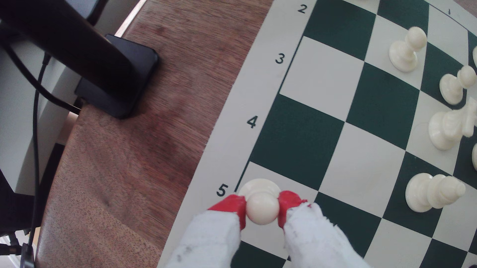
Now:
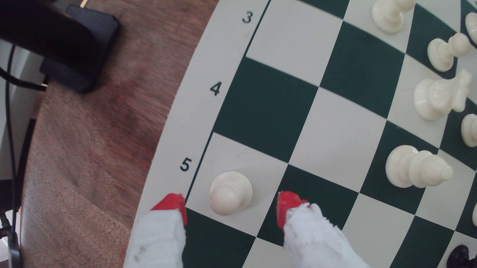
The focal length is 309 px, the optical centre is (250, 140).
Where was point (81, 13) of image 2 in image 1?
[119, 43]
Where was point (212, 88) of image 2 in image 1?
[248, 122]
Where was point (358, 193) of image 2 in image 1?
[381, 218]
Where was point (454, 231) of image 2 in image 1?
[467, 252]
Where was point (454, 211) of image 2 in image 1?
[467, 233]
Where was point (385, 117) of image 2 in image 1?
[404, 149]
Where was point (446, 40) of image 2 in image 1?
[455, 74]
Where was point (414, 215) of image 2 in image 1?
[431, 238]
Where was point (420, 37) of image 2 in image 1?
[433, 73]
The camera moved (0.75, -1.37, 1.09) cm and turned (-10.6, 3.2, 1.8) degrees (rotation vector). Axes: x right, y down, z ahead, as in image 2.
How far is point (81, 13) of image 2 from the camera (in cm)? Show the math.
Same point in image 1: (119, 43)
Lens distortion: too large to triangulate
Depth by eye ≈ 13.9 cm
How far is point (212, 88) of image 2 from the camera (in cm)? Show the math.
Same point in image 1: (248, 122)
Lens distortion: small
Without the rotation = (248, 122) rotated by (10.6, -3.2, -1.8) degrees = (229, 64)
Parallax in y = 64 - 88 = -24 px
Pixels from centre = 64 - 140 = -76 px
Depth = (focal length × move down - pixels from centre × move ahead) / parallax = (309 × (-1.37) - (-76) × 1.09) / (-24) = (-423.33 - (-82.84)) / (-24) = -340.49 / (-24) = 14.2 cm
